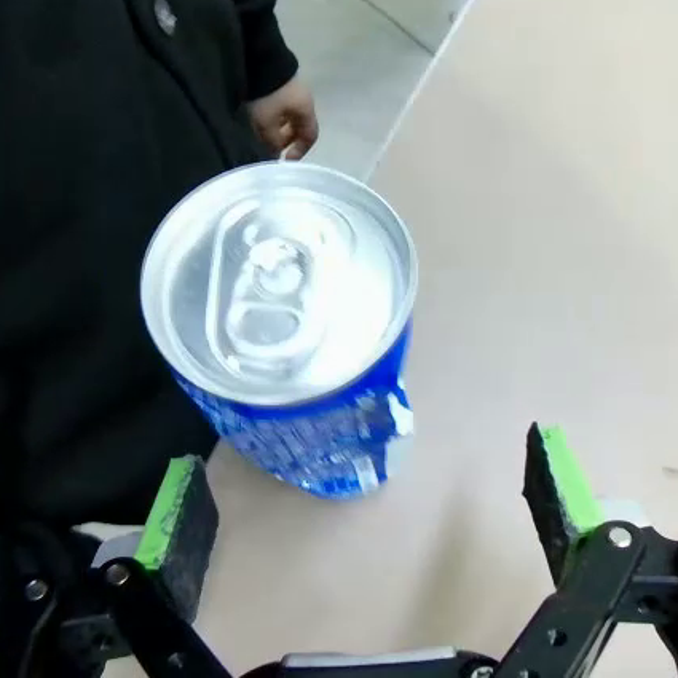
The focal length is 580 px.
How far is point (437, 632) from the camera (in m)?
0.183
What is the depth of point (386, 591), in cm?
19.2
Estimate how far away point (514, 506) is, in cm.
20.1
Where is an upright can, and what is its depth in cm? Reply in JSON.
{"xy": [281, 329], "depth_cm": 10.1}
